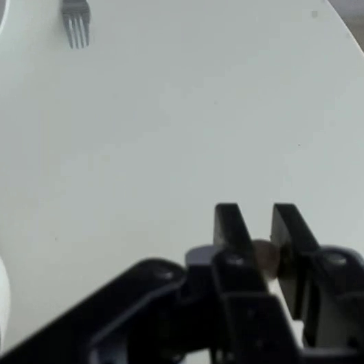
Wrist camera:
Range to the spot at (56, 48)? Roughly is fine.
49 cm
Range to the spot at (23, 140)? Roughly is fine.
51 cm
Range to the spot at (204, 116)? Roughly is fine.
54 cm
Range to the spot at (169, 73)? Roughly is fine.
52 cm
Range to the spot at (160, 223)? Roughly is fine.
56 cm
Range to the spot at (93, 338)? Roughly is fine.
10 cm
